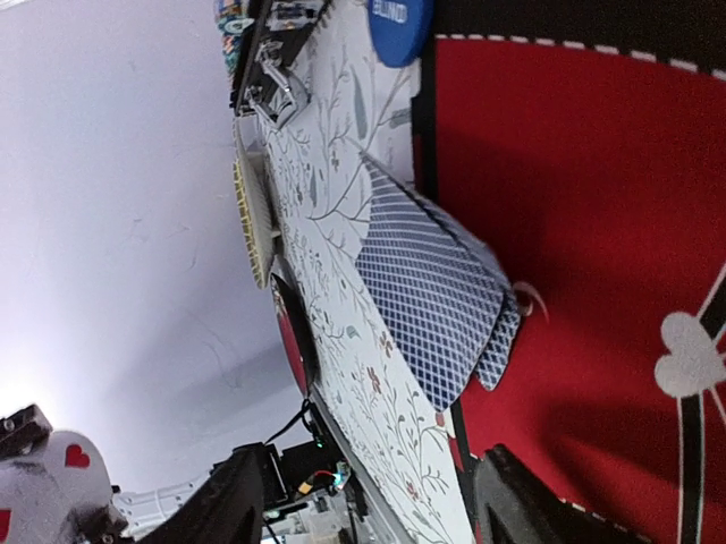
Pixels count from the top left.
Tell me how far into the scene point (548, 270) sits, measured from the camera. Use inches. Looks like 3.2 inches.
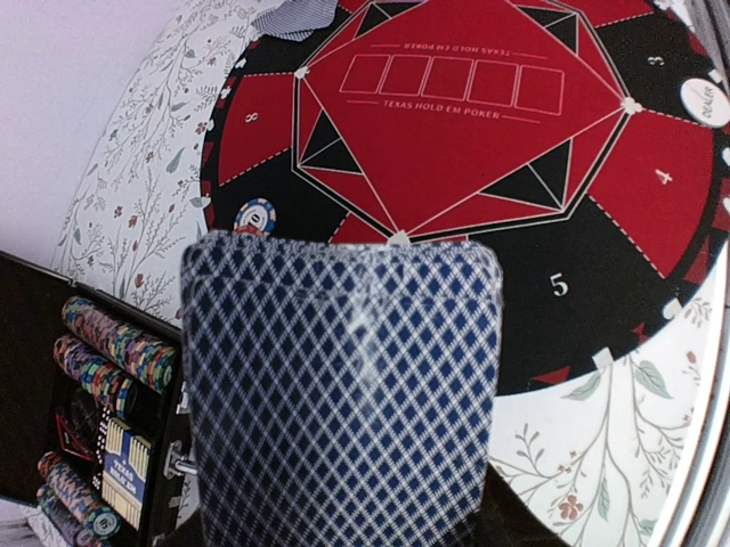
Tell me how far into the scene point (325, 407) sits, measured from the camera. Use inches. Looks like 2.6 inches.
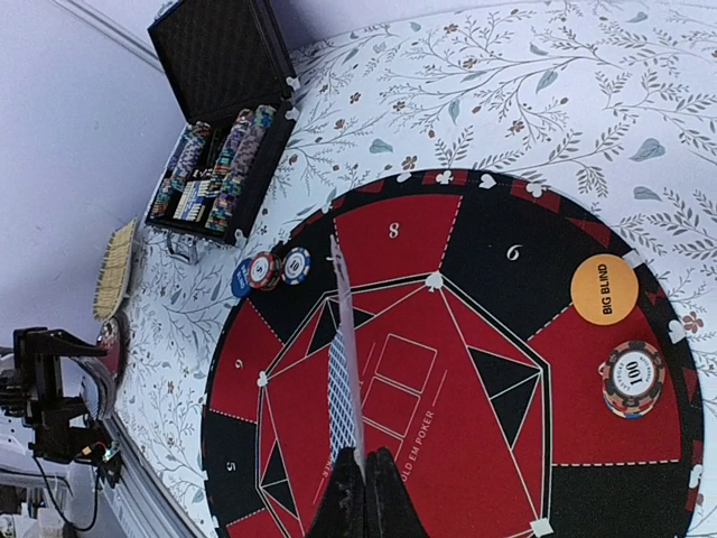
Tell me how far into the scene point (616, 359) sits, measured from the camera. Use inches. Looks like 7.4 inches.
